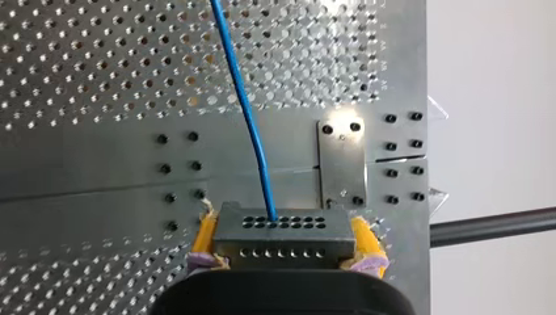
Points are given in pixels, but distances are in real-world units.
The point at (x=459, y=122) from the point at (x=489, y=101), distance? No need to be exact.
That's roughly 43 mm.
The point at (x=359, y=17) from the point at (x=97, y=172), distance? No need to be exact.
That's roughly 308 mm.
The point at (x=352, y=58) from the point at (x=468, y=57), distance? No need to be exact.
That's roughly 143 mm.
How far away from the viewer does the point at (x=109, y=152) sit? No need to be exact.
The point at (x=109, y=152) sits about 391 mm away.
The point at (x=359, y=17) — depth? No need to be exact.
It's about 409 mm away.
